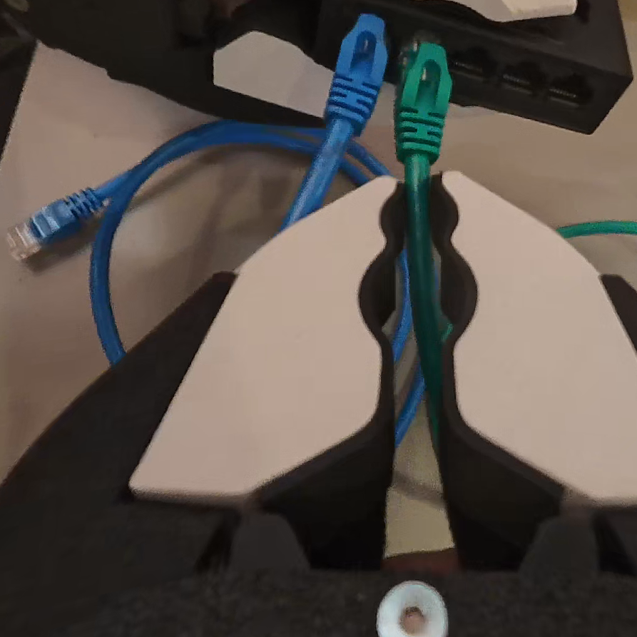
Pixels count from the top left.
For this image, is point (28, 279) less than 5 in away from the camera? no
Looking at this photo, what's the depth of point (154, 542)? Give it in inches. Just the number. 2.6
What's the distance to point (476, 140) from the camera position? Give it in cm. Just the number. 27.3
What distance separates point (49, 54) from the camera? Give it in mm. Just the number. 286
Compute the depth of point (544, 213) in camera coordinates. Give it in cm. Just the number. 26.5
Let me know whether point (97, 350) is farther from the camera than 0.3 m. no
